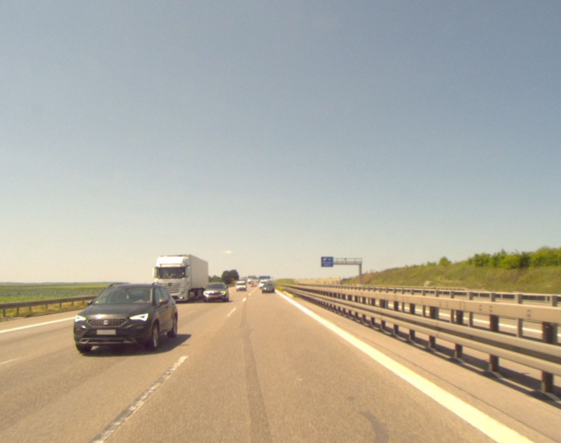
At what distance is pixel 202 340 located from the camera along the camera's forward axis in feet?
42.4

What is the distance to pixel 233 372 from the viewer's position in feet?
26.8

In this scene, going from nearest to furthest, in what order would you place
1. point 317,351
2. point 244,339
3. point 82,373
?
1. point 82,373
2. point 317,351
3. point 244,339

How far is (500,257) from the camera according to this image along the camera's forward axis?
67.1m

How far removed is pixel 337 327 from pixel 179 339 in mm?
5507

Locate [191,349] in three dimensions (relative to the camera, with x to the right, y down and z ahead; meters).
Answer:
(-2.30, 3.24, 11.30)

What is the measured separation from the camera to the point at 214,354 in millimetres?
10490

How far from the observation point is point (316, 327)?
16.0 meters

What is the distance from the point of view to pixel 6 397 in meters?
6.60

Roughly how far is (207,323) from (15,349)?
7.56 metres

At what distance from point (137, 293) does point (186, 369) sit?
12.2 feet

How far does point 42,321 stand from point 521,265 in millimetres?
56229

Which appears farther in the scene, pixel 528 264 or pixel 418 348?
pixel 528 264

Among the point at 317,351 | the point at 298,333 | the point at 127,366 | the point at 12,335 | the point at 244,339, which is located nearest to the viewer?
the point at 127,366

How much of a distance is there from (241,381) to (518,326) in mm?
4230

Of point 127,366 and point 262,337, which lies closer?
point 127,366

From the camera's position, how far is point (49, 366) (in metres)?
9.21

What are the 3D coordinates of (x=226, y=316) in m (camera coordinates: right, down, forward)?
(-2.62, 4.56, 21.47)

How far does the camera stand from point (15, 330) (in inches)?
676

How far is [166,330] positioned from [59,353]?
108 inches

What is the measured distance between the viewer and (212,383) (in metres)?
7.43

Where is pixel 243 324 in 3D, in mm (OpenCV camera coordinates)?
(-1516, 4022, 17591)

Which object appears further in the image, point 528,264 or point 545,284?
point 528,264
